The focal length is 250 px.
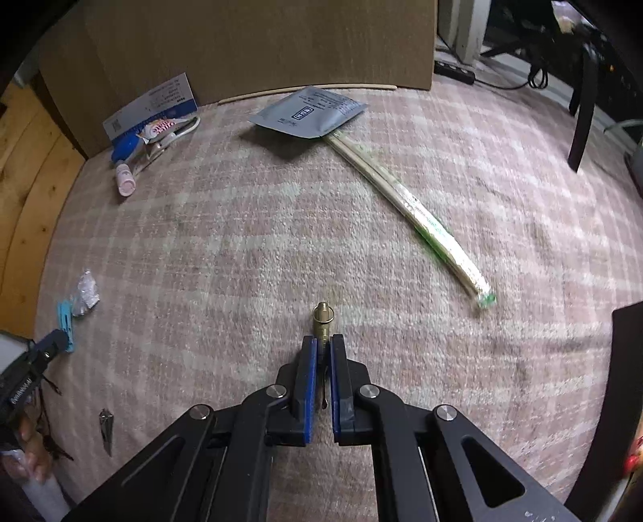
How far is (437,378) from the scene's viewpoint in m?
0.123

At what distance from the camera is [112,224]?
20.0cm

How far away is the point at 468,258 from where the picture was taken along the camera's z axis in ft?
0.450

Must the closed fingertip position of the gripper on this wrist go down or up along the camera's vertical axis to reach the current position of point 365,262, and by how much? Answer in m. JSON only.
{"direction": "up", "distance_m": 0.045}

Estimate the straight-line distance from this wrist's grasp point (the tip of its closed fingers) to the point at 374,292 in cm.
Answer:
4.2

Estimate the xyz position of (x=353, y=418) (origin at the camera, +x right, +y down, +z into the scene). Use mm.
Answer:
(10, 45, 69)

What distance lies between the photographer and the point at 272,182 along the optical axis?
0.570 feet

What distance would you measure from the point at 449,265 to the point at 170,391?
0.686ft

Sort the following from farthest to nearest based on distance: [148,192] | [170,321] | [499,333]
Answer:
[148,192]
[170,321]
[499,333]

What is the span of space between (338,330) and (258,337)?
4.9cm

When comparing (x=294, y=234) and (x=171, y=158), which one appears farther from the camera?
(x=171, y=158)

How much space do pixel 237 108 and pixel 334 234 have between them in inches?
7.51

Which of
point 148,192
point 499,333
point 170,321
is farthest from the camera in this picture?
point 148,192

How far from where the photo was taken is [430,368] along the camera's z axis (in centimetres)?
12.5

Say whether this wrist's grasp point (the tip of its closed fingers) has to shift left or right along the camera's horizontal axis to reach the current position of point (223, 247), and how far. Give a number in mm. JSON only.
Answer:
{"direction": "left", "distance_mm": 71}

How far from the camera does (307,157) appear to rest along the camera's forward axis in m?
0.176

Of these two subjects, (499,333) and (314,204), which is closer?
(499,333)

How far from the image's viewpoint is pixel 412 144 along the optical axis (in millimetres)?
167

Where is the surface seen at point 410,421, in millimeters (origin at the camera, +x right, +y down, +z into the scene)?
(28, 46, 65)

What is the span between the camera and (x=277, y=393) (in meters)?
0.077

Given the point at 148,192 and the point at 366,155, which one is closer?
the point at 366,155

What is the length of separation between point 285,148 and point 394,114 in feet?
0.336

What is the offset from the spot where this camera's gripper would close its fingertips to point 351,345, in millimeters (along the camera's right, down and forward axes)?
(16, 2, 7)

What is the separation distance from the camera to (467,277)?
0.132 metres

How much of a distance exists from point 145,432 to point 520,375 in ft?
0.937

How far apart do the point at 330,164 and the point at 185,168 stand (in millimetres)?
143

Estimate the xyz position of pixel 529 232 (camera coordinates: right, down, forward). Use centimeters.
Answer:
(15.7, -3.3, 13.5)
